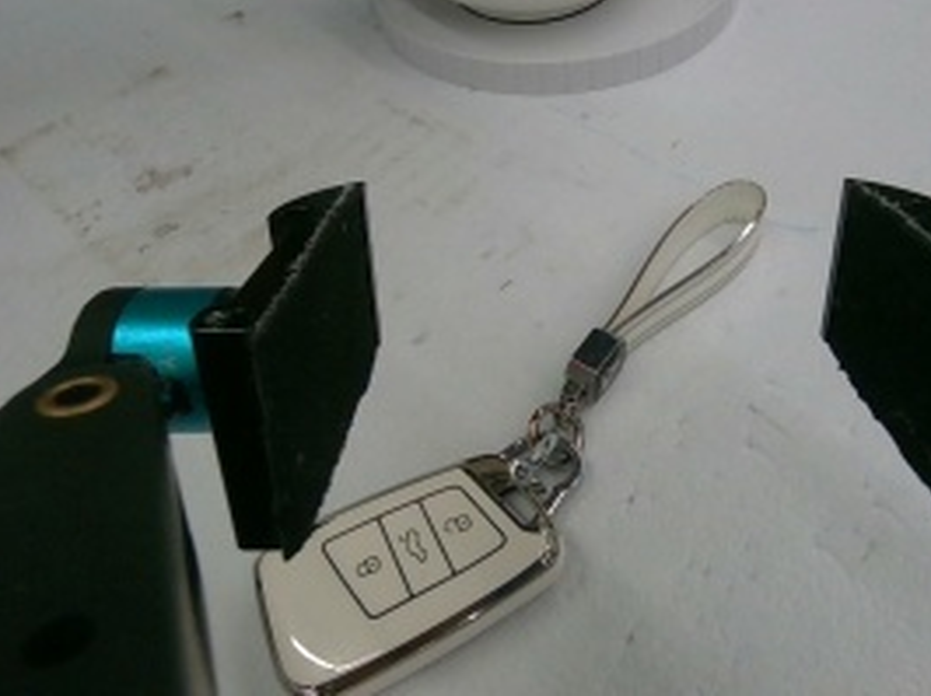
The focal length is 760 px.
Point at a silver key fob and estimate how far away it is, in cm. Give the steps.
Pixel: (432, 557)
Opposite edges: (274, 648), (536, 501)
Size in the image = √((536 - 274)² + (648 - 501)²) = 300 px
True size ≈ 6.4 cm
Depth = focal length · true size / size in the image = 760 · 6.4 / 300 = 16.2 cm
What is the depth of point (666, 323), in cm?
22.6
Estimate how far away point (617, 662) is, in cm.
16.8
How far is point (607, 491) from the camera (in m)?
0.20
